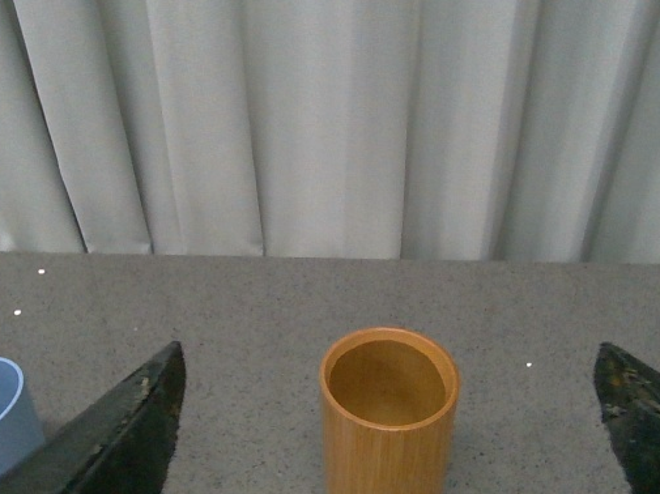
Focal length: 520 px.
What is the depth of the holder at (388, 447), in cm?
30.5
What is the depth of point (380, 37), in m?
0.52
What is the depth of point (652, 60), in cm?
56.4
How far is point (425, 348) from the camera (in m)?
0.33
